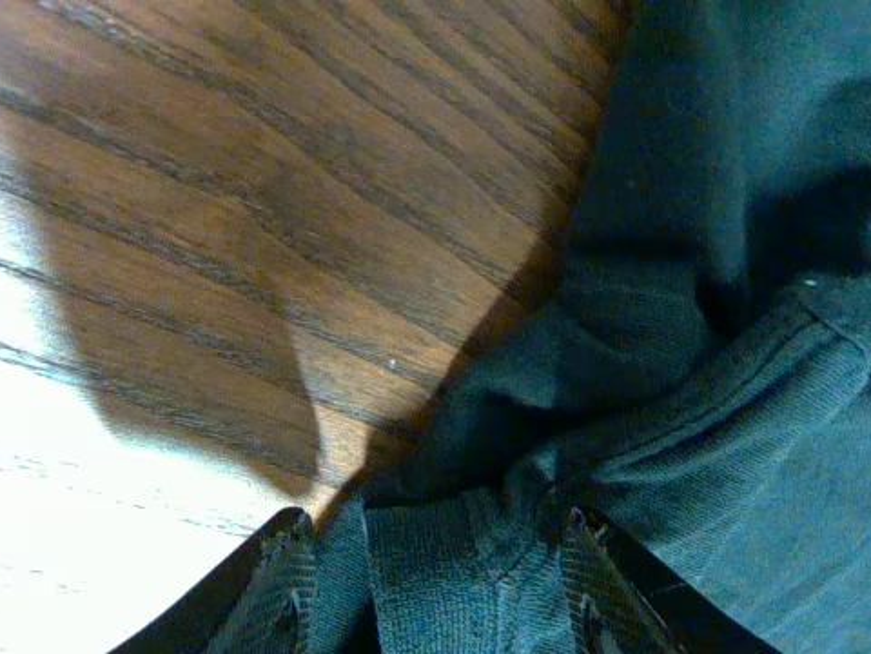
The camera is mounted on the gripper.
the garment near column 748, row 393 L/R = Right.
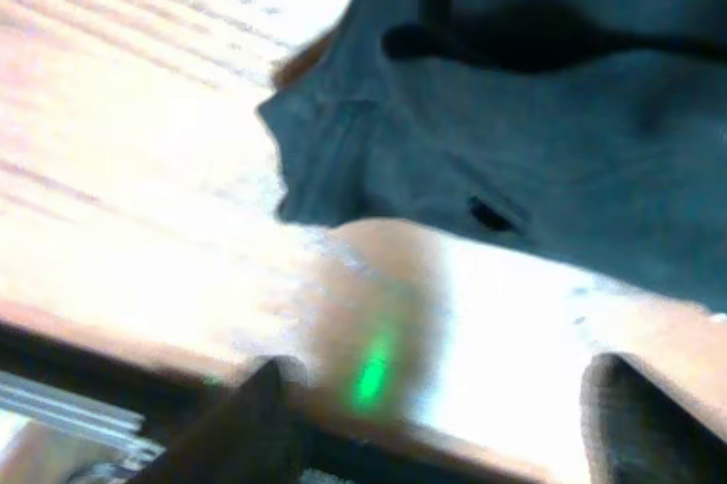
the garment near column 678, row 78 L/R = Right.
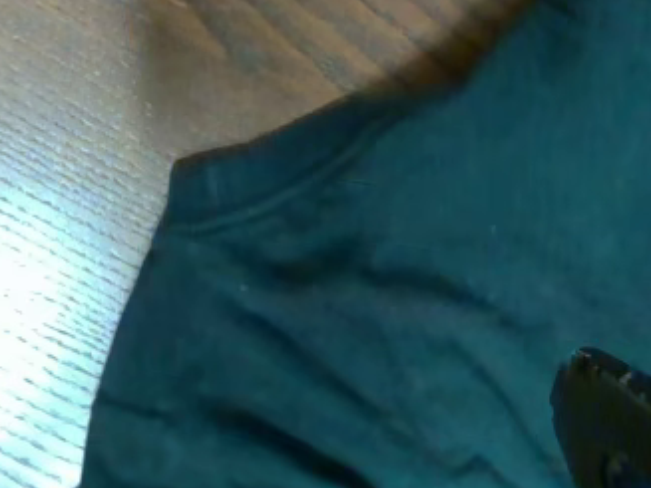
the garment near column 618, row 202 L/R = Right.
